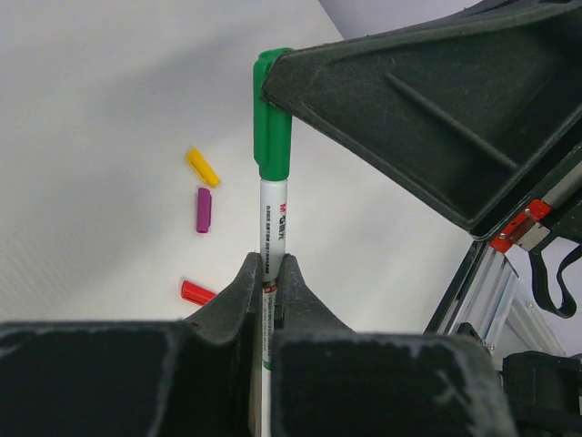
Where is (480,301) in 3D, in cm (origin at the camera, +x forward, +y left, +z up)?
(54.5, -29.4, -12.5)

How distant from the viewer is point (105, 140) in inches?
12.02

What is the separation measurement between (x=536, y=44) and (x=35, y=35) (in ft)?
1.191

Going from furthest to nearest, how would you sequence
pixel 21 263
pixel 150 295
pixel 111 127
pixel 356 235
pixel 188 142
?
pixel 356 235
pixel 188 142
pixel 111 127
pixel 150 295
pixel 21 263

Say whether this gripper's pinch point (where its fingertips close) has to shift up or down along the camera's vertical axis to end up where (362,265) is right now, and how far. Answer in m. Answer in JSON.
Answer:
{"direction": "down", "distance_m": 0.035}

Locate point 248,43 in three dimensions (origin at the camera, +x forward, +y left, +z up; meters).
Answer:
(0.433, 0.051, 0.217)

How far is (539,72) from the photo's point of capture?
10.5 centimetres

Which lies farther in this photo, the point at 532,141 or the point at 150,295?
the point at 150,295

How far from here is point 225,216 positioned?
13.71 inches

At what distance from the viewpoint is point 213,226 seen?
338 mm

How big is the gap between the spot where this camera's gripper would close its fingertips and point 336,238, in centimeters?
27.6

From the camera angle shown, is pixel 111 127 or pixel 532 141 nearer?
pixel 532 141

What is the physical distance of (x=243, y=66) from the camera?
16.42 inches

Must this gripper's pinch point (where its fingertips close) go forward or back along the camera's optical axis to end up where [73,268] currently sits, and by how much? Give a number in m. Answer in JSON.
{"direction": "forward", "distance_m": 0.115}

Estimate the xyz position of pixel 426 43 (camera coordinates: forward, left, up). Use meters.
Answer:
(0.100, -0.039, 0.050)

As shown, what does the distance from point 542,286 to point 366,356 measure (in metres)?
0.174

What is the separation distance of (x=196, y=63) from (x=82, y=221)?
0.688 ft

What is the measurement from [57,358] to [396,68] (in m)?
0.105

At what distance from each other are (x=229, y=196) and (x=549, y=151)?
0.947ft

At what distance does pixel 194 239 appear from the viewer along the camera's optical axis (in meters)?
0.324

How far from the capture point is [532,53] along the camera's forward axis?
103mm

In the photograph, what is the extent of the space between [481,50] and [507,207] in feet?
0.153

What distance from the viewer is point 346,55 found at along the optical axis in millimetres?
101

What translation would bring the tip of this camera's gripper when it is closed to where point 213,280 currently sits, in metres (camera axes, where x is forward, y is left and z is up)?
(0.173, 0.071, -0.035)

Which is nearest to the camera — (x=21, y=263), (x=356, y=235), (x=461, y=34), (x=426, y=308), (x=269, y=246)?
(x=461, y=34)

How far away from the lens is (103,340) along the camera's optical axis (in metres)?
0.034

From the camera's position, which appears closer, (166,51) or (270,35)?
(166,51)
